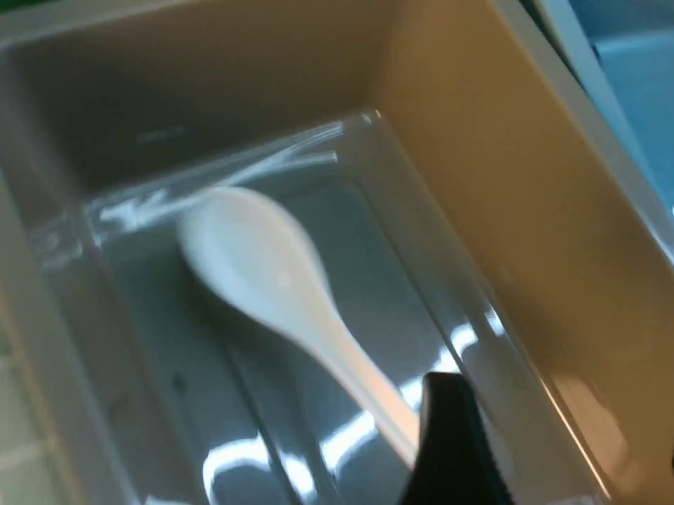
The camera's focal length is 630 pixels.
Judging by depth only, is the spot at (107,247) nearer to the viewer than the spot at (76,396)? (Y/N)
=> N
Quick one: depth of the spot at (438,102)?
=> Roughly 28.3 cm from the viewpoint.
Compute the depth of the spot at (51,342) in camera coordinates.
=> The spot at (51,342) sits about 16.6 cm away.
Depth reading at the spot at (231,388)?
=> Somewhere near 25.4 cm.
